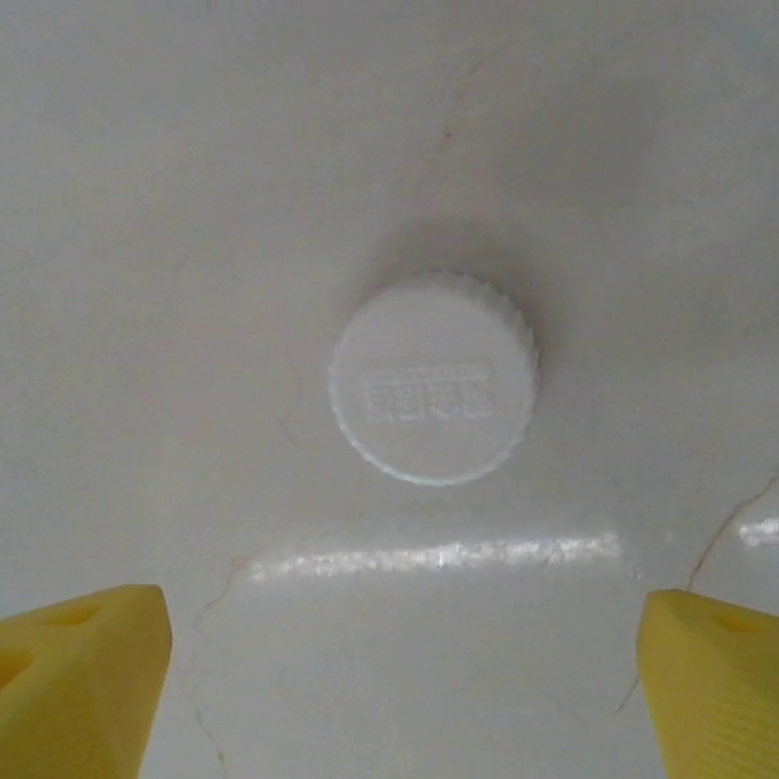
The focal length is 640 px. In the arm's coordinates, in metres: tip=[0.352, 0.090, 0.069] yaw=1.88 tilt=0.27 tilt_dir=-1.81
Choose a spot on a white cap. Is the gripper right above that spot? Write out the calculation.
White cap: at (435, 364)
Going straight down, the gripper lands at: (446, 497)
Error right in the image ≈ -0.004 m
Error up in the image ≈ 0.027 m
Image right, in the arm's axes = (cos(yaw), sin(yaw)) = (cos(1.88), sin(1.88)) = (-0.304, 0.953)
Image up, in the arm's axes = (-sin(yaw), cos(yaw)) = (-0.953, -0.304)
Move = error right * image right + error up * image up = -0.004 * (-0.304, 0.953) + 0.027 * (-0.953, -0.304) = (-0.025, -0.012) m
Goal = tip + move = (0.352, 0.090) + (-0.025, -0.012) = (0.327, 0.078) m
Length of the move = sqrt((-0.025)^2 + (-0.012)^2) = 0.028 m
Lined up (within 0.02 m)? 0.028 >= 0.02, so no
